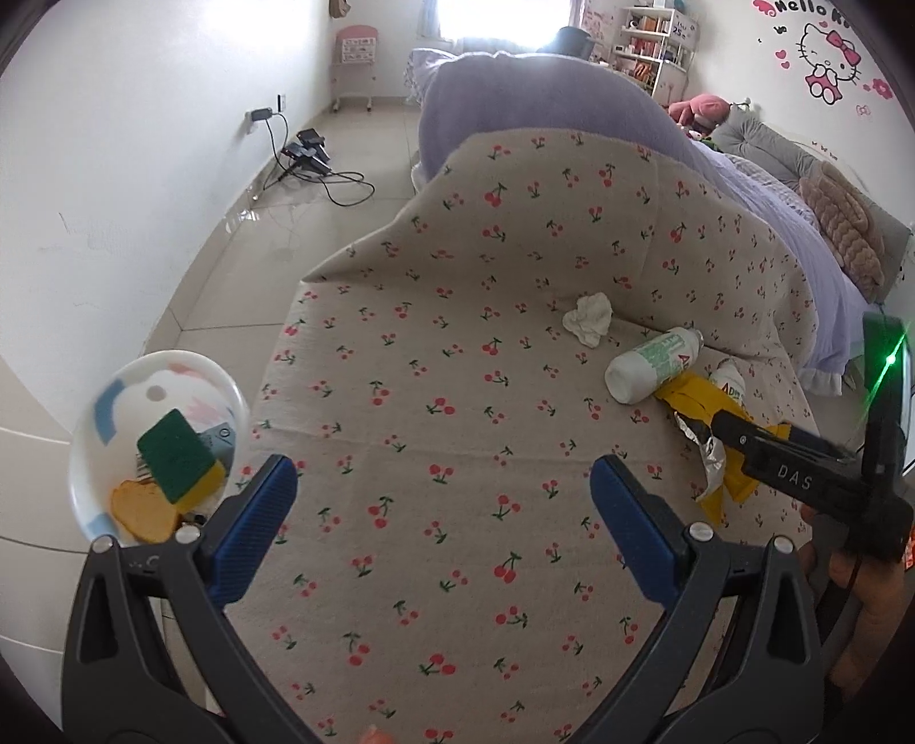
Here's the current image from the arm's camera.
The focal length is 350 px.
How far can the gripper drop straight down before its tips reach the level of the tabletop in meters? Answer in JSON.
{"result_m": 0.070}
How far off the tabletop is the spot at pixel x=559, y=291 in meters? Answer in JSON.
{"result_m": 0.020}
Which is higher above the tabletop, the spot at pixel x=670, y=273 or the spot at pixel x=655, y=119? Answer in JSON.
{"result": "spot at pixel x=655, y=119"}
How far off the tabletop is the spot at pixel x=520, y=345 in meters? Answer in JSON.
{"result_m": 0.000}
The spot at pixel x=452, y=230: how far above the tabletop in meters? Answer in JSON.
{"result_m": 0.060}
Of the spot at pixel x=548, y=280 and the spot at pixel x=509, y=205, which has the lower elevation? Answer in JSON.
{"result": "spot at pixel x=548, y=280"}
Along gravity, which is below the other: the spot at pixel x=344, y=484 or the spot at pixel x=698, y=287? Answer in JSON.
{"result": "spot at pixel x=344, y=484"}
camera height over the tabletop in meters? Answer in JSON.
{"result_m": 0.193}
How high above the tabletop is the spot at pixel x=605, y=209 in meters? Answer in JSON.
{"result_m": 0.103}
